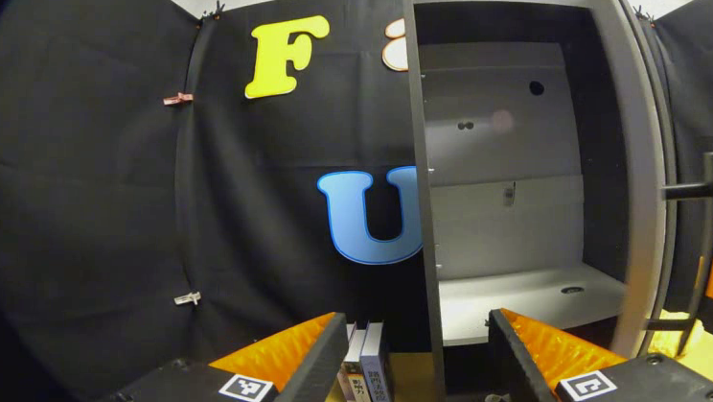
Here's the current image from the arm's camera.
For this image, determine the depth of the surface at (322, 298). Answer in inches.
Roughly 35.5 in.
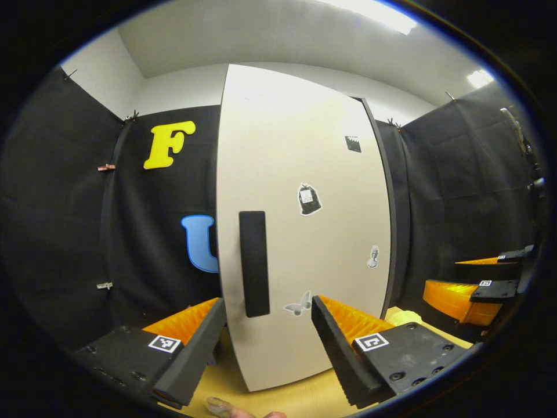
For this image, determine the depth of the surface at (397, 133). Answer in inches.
Roughly 41.7 in.
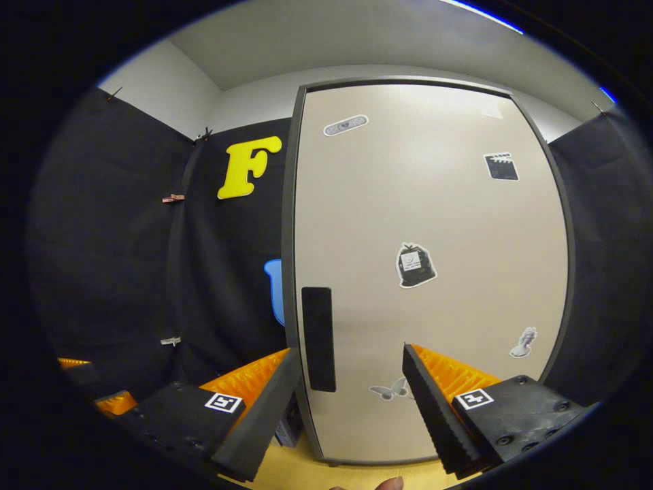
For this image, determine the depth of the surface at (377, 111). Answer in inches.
Roughly 8.8 in.
